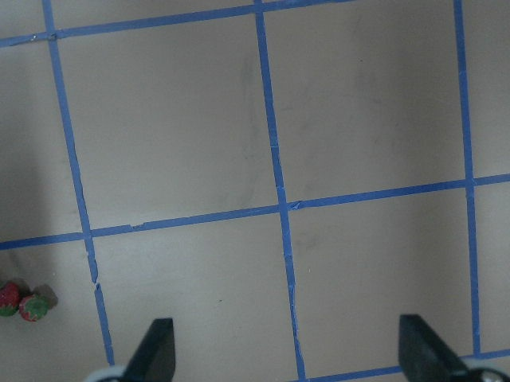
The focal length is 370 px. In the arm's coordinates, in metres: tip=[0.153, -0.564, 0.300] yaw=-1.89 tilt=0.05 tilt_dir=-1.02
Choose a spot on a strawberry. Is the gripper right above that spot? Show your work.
Strawberry: pixel (9, 294)
Going straight down, the gripper lands at: (260, 223)
Offset right in the image ~ -0.303 m
Offset up in the image ~ -0.077 m
Image right, in the arm's axes = (cos(yaw), sin(yaw)) = (cos(-1.89), sin(-1.89)) = (-0.314, -0.949)
Image up, in the arm's axes = (-sin(yaw), cos(yaw)) = (0.949, -0.314)
Move = offset right * image right + offset up * image up = -0.303 * (-0.314, -0.949) + (-0.077) * (0.949, -0.314) = (0.022, 0.312) m
New position = tip + move = (0.153, -0.564) + (0.022, 0.312) = (0.175, -0.252) m
Distance to move = sqrt(0.022**2 + 0.312**2) = 0.313 m
Lined up (within 0.02 m)? 0.313 >= 0.02, so no
